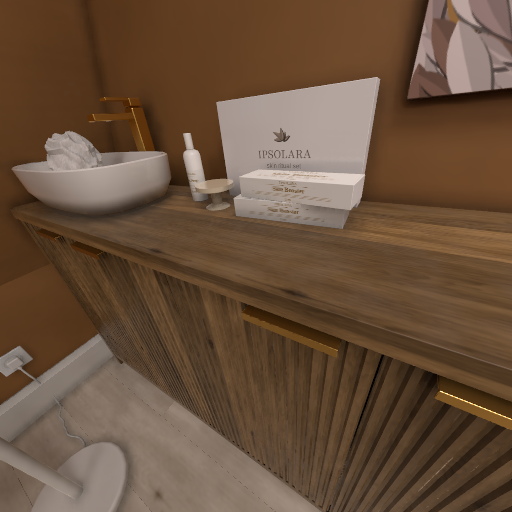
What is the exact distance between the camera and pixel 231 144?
53.9cm

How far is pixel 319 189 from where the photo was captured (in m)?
0.36

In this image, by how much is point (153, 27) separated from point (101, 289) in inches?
28.16

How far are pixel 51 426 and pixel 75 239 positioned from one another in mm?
940

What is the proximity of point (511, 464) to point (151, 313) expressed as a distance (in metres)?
0.60

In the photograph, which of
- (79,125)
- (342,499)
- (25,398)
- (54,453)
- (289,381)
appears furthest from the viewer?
(25,398)

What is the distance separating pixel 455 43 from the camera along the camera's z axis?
32.2cm

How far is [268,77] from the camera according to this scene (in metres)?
0.49

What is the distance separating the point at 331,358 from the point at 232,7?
2.238ft

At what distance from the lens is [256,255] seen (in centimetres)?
33.7

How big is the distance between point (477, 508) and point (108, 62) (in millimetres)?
1249

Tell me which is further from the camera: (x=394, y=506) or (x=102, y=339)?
(x=102, y=339)

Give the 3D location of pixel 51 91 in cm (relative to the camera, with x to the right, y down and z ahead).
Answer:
(-60.7, -48.8, 66.0)

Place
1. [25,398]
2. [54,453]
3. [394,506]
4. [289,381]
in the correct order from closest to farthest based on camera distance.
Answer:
[289,381], [394,506], [54,453], [25,398]

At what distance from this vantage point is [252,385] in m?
0.44

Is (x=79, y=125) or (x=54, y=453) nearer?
(x=79, y=125)

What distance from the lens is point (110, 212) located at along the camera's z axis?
1.762ft

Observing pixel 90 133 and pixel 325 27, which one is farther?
pixel 90 133

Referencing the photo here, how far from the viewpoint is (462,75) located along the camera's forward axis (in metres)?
0.33

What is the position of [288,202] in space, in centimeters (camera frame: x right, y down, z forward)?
(6.0, -9.8, 40.9)

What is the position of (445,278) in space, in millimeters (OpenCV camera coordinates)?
(220, 26, 258)

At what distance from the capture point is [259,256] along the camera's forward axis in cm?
33.3

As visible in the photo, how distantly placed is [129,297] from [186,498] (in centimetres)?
69.2
